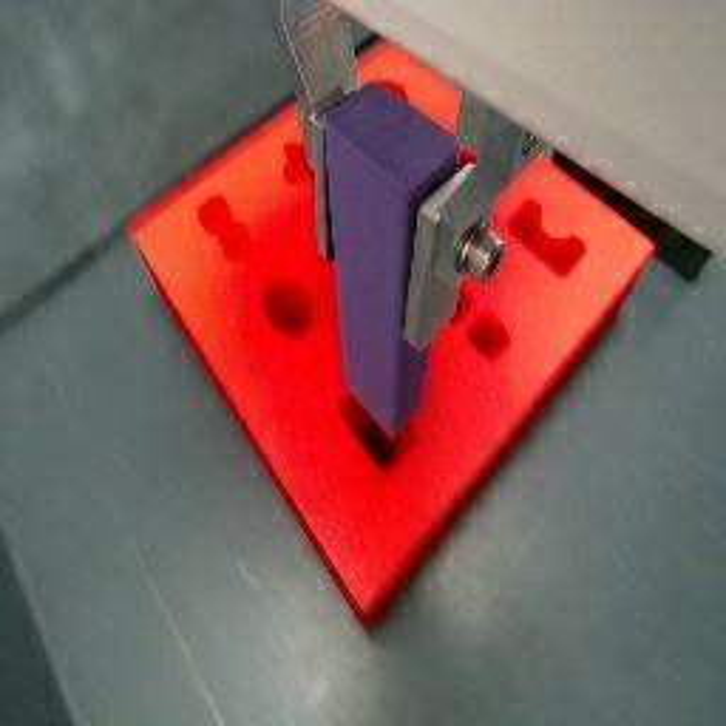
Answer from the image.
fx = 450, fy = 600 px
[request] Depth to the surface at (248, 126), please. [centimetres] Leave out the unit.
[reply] 39.3
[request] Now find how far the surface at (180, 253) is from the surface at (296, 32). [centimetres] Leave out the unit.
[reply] 18.6
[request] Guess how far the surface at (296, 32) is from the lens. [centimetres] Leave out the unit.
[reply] 11.3
